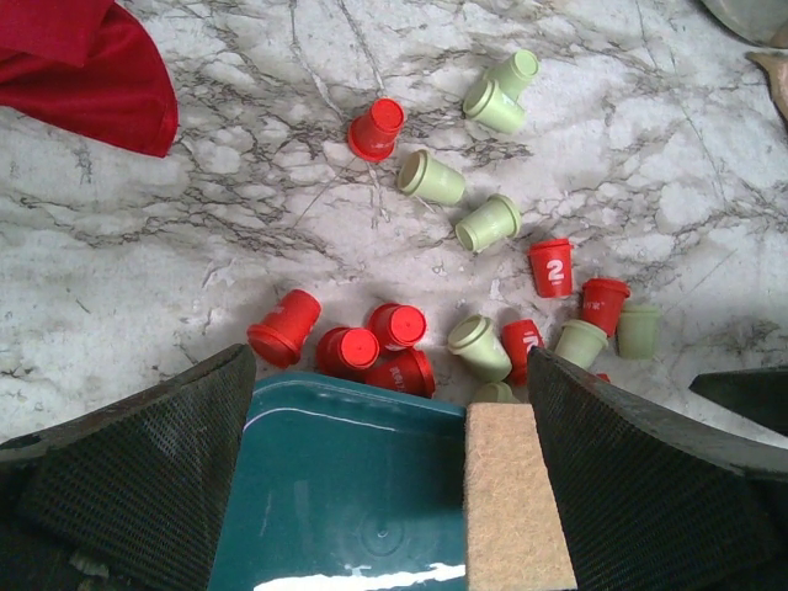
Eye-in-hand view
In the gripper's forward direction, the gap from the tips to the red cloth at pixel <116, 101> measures 204 mm.
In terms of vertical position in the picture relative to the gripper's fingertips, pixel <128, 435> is further down.
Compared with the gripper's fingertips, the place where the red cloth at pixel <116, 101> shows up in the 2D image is higher.
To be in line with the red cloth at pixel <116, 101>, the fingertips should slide 168 mm left.
